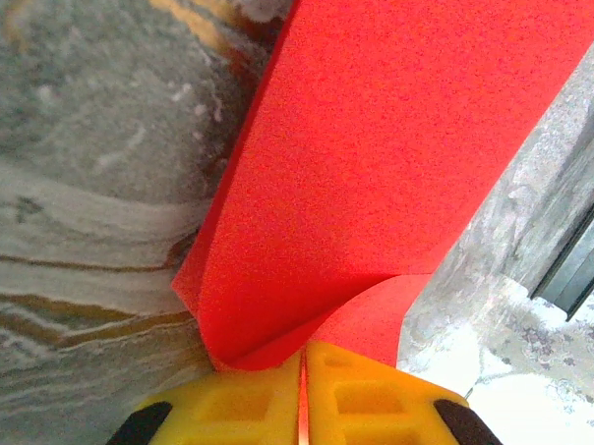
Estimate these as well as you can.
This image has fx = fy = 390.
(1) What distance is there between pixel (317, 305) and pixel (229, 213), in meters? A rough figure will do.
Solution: 0.04 meters
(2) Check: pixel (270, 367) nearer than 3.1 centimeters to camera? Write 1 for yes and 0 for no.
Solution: 0
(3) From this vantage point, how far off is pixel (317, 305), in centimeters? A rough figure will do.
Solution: 9 centimeters
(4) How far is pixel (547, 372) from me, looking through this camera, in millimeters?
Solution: 588 millimeters
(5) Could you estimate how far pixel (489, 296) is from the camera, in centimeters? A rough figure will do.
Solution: 25 centimeters
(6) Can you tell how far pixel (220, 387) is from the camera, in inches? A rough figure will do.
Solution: 3 inches
